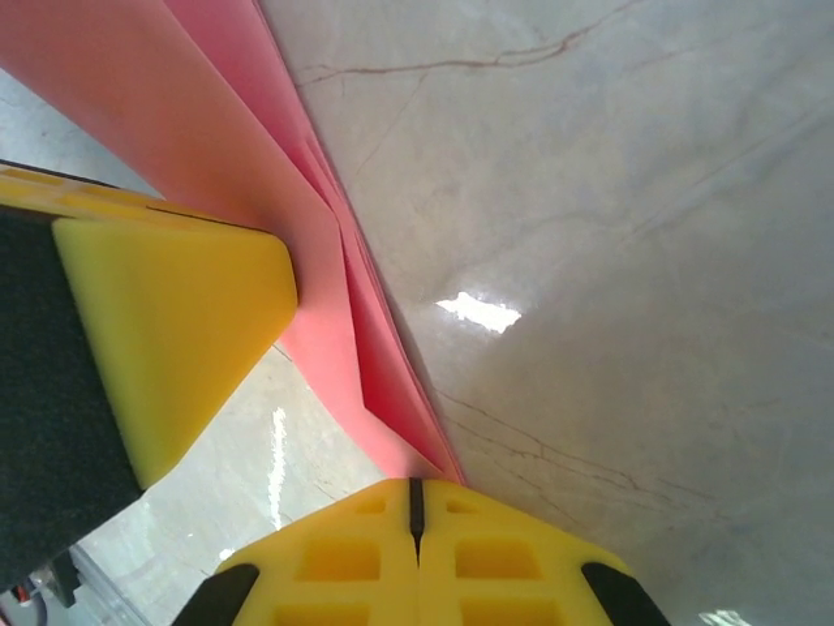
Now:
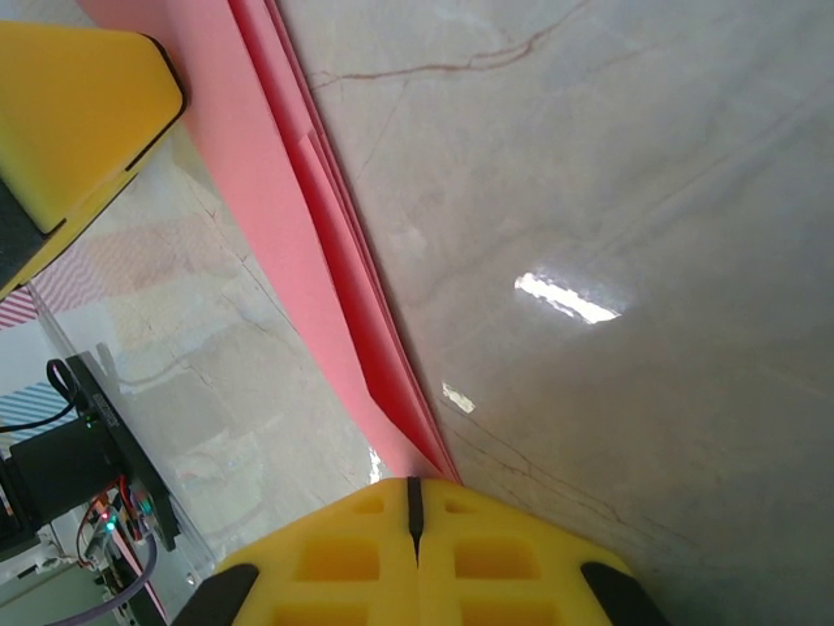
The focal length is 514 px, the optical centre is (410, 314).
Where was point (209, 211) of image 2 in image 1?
hidden
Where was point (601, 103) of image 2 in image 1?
[635, 99]
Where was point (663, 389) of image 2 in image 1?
[686, 358]
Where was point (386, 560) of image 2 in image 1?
on the gripper
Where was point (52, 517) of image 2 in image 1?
out of view
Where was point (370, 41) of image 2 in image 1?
[382, 35]
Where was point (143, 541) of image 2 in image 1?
[29, 602]
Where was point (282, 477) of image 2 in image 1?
[235, 500]
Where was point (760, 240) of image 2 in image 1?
[783, 218]
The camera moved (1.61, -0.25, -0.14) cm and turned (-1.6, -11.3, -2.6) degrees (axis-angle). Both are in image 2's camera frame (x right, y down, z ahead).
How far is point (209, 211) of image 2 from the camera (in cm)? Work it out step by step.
In image 1: hidden, so can't triangulate
Estimated depth ~ 12.4 cm
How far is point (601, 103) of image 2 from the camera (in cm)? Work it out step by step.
In image 1: (635, 99)
Lens distortion: small
Corrected for the turn = (635, 99) rotated by (1.6, 11.3, 2.6) degrees = (785, 69)
Disparity in x = 785 - 601 = 184 px
Pixels from centre = 785 - 410 = 375 px
Depth = (focal length * move right - pixels from centre * move ahead) / disparity = (514 * 1.61 - 375 * (-0.14)) / 184 = (827.54 - (-52.5)) / 184 = 880.04 / 184 = 4.8 cm
